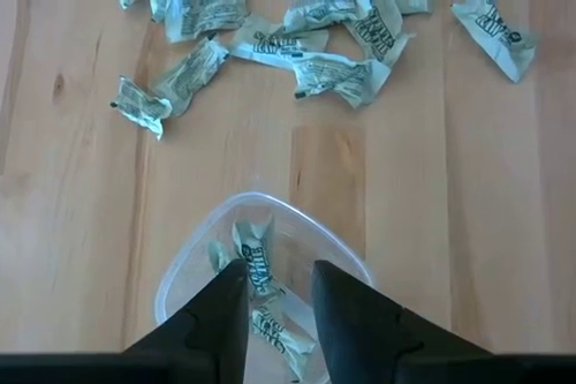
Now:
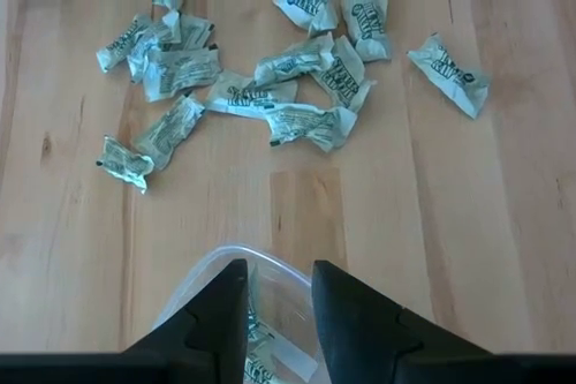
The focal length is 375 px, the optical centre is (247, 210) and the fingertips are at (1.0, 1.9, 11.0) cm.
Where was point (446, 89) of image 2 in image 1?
[489, 48]
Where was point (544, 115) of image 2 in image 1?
out of view
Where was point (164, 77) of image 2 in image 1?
[186, 18]
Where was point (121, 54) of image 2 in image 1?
out of view
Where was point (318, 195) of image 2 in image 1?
[341, 153]
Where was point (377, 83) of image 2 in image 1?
[415, 36]
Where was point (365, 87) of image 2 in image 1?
[402, 40]
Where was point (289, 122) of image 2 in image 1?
[317, 73]
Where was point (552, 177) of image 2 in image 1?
out of view
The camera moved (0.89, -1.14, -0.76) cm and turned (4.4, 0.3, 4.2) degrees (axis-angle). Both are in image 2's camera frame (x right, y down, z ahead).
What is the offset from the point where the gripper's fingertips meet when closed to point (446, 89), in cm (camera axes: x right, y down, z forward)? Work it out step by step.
In image 1: (489, 48)
Lens distortion: small
Corrected for the turn = (489, 48) rotated by (-4.4, -0.3, -4.2) degrees = (468, 65)
Disparity in y = 65 - 89 = -24 px
Pixels from centre = 65 - 210 = -145 px
Depth = (focal length * move down - pixels from centre * move ahead) / disparity = (375 * (-1.14) - (-145) * (-0.76)) / (-24) = (-427.5 - 110.2) / (-24) = -537.7 / (-24) = 22.4 cm
Right of the camera: about 12.1 cm
Down from the camera: about -7.3 cm
Offset = (right, down, depth) - fingertips = (12.1, -7.3, 22.4) - (1.0, 1.9, 11.0) = (11.1, -9.2, 11.4) cm
Between the fingers? no
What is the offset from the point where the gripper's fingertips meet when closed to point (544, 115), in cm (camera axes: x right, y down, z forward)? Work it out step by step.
In image 1: out of view, so can't triangulate
Depth by eye: about 21.1 cm
Right of the camera: about 17.0 cm
Down from the camera: about -5.4 cm
Offset = (right, down, depth) - fingertips = (17.0, -5.4, 21.1) - (1.0, 1.9, 11.0) = (16.0, -7.3, 10.1) cm
Between the fingers? no
